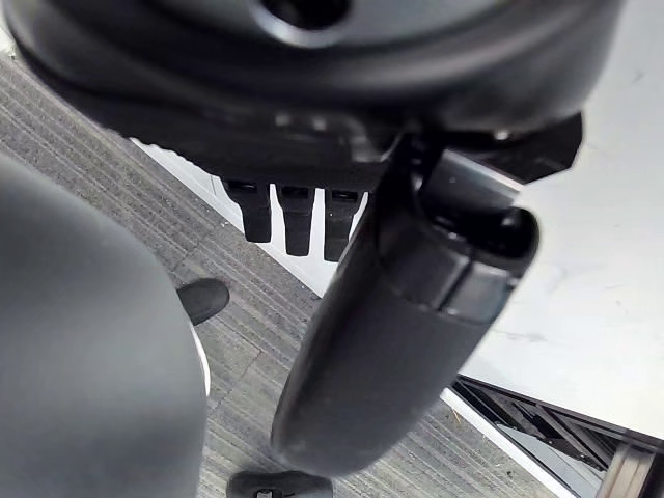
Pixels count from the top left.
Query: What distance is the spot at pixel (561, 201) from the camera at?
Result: 4.9 in
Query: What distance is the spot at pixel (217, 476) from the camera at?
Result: 24.0 in
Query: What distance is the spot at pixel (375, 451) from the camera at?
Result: 3.0 in
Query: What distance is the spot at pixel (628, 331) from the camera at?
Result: 6.6 in
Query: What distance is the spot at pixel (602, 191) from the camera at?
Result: 4.4 in
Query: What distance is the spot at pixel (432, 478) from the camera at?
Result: 28.0 in
